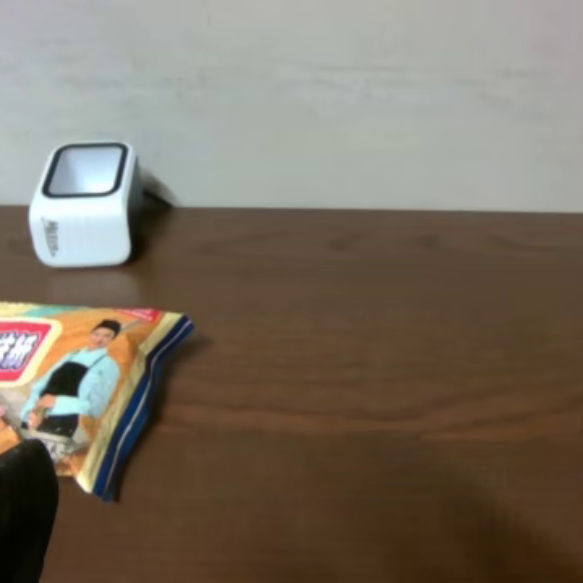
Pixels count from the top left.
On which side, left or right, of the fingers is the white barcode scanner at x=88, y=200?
Left.

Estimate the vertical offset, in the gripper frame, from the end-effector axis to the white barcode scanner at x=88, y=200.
Down 5.0 centimeters.

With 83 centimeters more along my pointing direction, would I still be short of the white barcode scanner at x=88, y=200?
No.

